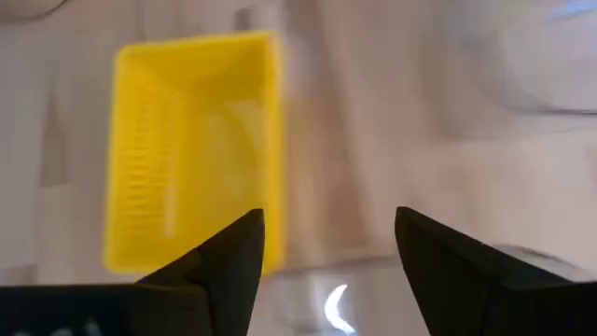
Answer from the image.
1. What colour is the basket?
The basket is yellow.
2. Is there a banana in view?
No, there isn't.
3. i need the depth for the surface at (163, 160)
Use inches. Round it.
9 inches
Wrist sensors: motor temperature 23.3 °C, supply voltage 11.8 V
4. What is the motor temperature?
The motor temperature is 23.3 °C.
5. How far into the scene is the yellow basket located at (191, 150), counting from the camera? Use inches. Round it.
10 inches
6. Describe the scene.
A yellow plastic basket sits on a pale, wood-look surface, with what look like clear objects at the upper right and bottom. Two dark gripper fingers reach in from the bottom edge, and the background is blurry.
